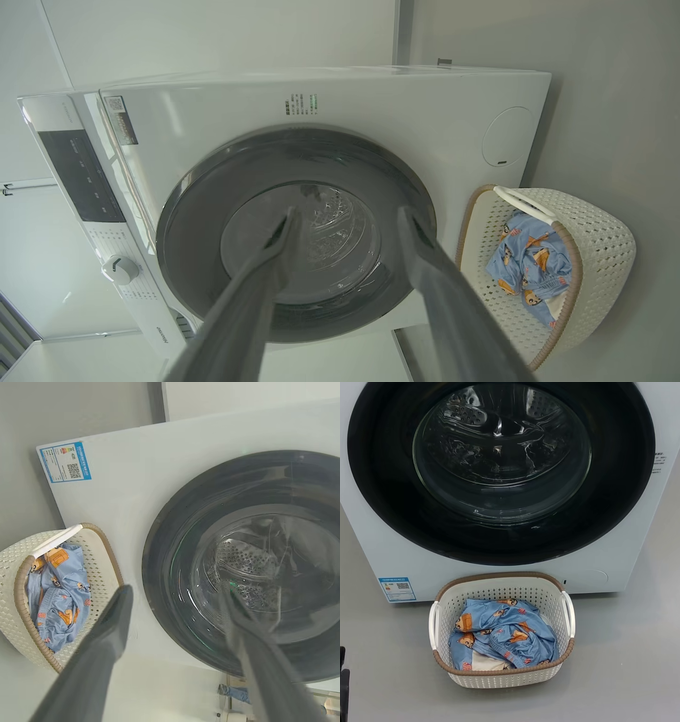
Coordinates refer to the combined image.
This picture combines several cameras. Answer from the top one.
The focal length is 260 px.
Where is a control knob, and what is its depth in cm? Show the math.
Position in the image: (121, 269)
Opposite edges: (107, 259), (133, 279)
Apparent span = √((133 − 107)² + (279 − 259)²) = 33 px
Real span ≈ 5.3 cm
Distance = focal length × real span / apparent span = 260 × 5.3 / 33 = 41.8 cm
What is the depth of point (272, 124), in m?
0.374
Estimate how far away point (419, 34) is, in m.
0.839
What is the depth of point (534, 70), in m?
0.470
